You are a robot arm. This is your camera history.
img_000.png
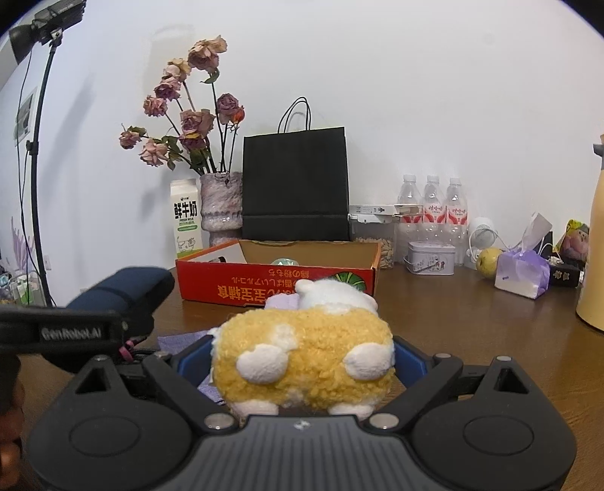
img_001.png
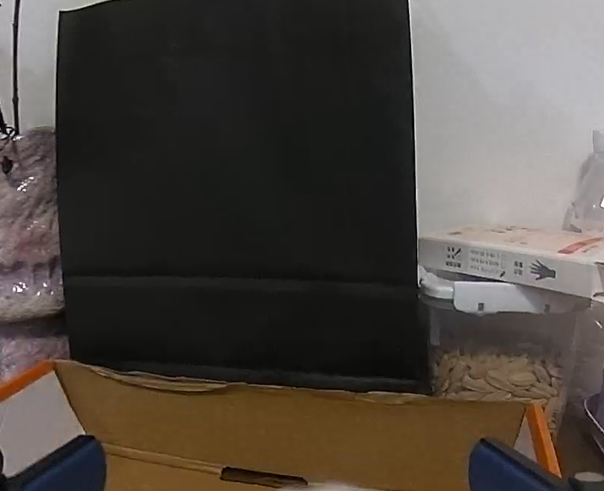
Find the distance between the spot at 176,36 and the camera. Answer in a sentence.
The photo places the spot at 176,36 at a depth of 13.4 in.
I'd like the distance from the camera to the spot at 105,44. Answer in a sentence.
The distance from the camera to the spot at 105,44 is 13.9 in.
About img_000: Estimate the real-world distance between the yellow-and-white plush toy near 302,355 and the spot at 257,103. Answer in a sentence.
Taking depth into account, the yellow-and-white plush toy near 302,355 and the spot at 257,103 are 30.9 in apart.
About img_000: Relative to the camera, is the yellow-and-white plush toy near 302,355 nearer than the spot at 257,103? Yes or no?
Yes
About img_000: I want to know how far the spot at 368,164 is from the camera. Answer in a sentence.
Along the camera's viewing axis, the spot at 368,164 is 26.2 in out.
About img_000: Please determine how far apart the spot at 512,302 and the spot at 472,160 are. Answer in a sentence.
Taking depth into account, the spot at 512,302 and the spot at 472,160 are 16.1 in apart.
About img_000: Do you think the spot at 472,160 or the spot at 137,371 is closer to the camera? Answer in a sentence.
Of the spot at 472,160 and the spot at 137,371, the lower depth value goes to the spot at 137,371.
